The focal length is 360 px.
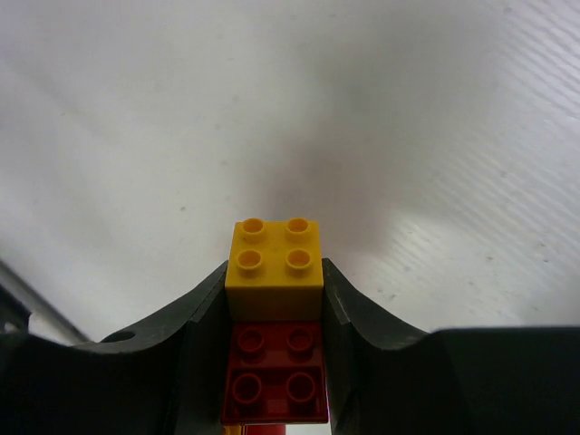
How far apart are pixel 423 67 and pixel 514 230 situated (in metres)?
0.077

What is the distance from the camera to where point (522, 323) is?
163mm

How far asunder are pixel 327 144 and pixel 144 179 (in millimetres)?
129

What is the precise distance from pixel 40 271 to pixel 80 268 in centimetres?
7.1

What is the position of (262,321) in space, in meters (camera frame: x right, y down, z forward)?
(-0.010, 0.036, 0.127)

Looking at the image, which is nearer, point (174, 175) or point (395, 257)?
point (395, 257)

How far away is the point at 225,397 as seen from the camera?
0.349ft

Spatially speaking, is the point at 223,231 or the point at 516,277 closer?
the point at 516,277

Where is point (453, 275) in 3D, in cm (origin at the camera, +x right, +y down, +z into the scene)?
(7.6, 2.6, 16.8)

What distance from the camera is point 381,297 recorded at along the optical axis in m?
0.190

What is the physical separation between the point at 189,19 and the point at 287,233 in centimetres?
12.1

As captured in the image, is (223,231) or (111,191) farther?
(111,191)

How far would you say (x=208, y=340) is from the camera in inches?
3.55

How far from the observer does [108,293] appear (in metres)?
0.307

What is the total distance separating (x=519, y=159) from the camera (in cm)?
13.8

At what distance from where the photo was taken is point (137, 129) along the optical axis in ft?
0.712

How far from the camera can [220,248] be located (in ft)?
0.745
